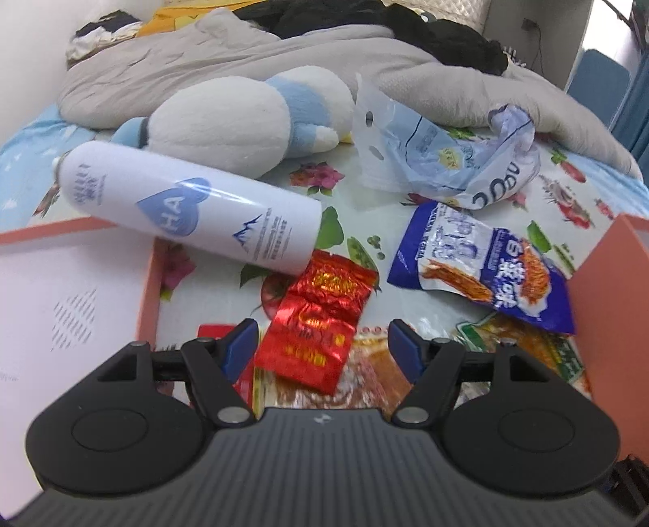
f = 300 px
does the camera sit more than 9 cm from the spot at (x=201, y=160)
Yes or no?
Yes
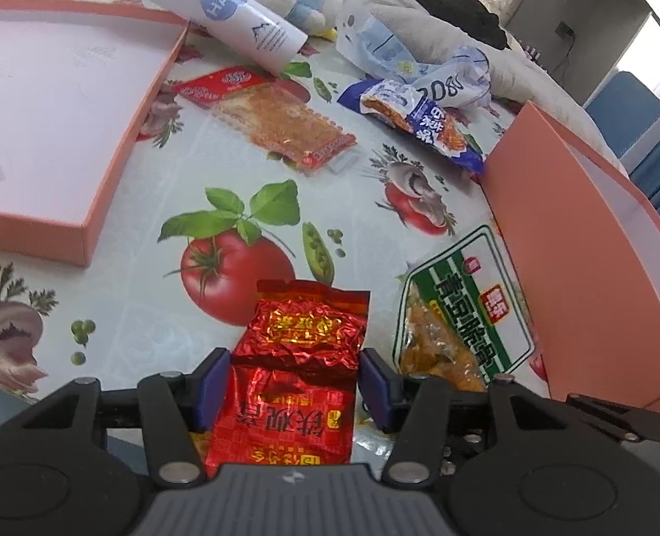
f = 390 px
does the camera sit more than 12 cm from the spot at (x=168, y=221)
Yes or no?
Yes
